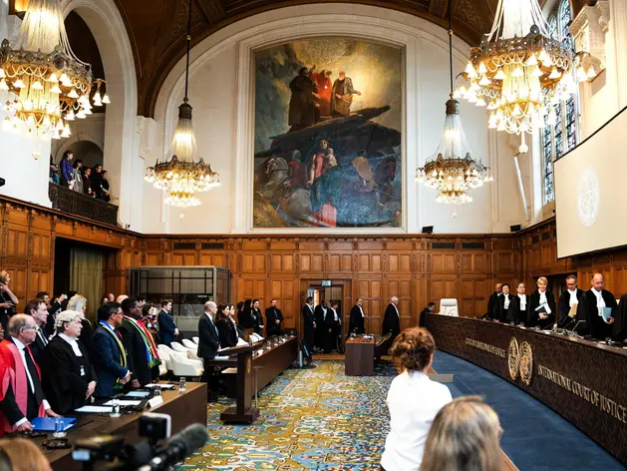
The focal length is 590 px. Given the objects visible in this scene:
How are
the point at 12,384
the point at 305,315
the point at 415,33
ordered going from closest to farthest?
the point at 12,384 → the point at 305,315 → the point at 415,33

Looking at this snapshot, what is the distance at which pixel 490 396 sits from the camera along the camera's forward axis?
24.9ft

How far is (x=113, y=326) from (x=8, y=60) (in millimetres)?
3416

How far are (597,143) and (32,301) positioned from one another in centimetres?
899

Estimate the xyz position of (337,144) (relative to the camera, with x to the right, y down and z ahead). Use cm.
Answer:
(74, -280, 1824)

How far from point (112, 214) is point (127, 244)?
1157mm

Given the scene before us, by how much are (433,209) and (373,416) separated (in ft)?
35.3

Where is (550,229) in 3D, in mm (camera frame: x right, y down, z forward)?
(5729, -156, 14001)

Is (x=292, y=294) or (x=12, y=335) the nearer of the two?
(x=12, y=335)

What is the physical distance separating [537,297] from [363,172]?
26.9 ft

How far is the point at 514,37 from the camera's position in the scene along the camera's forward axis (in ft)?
20.9

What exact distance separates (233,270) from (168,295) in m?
2.18

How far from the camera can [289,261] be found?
18.1 meters

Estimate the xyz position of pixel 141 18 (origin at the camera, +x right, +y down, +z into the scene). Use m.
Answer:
(-4.91, -6.20, 17.33)

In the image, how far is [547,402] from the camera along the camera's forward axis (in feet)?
22.2

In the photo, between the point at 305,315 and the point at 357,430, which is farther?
the point at 305,315

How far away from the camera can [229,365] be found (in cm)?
943

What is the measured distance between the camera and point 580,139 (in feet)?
38.7

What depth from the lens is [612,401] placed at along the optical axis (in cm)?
485

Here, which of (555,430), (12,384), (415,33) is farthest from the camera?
(415,33)

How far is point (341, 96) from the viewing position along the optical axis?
1840 cm

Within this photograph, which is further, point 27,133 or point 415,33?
point 415,33

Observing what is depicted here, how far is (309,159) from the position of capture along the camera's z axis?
18280 mm
